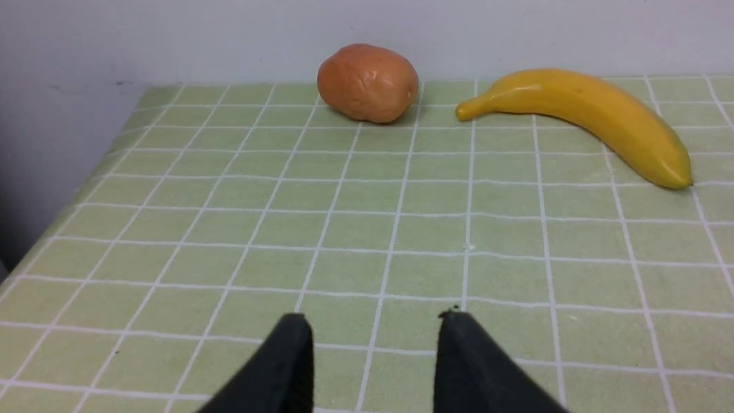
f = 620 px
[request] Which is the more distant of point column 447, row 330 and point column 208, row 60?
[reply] Point column 208, row 60 is further.
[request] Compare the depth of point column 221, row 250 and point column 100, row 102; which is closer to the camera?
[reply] Point column 221, row 250 sits closer.
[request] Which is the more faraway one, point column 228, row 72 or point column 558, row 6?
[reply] Farther: point column 228, row 72
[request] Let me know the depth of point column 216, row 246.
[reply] 40.4 centimeters.
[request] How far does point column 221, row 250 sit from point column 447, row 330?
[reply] Around 31.2 centimeters.
